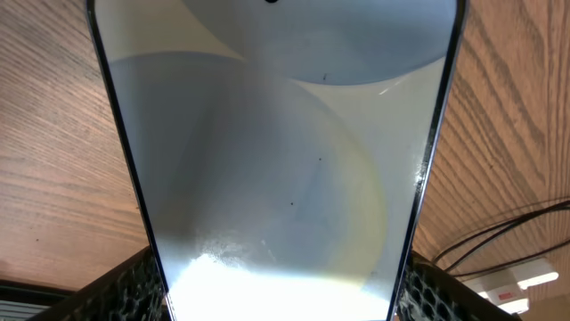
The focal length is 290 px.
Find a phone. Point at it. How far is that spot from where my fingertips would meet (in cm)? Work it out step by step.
Where the fingertips would meet: at (282, 263), depth ≈ 9.5 cm
Phone: at (278, 94), depth ≈ 6.2 cm
Forward = object depth − fingertip depth = 6.2 − 9.5 = -3.3 cm
Right of the fingertips ≈ -0.1 cm
Down from the fingertips ≈ -4.8 cm
Total distance = √(forward² + right² + down²) = √((-3.3)² + (-0.1)² + (-4.8)²) = 5.8 cm
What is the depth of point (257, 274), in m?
0.082
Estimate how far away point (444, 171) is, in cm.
24.3
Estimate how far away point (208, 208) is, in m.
0.074
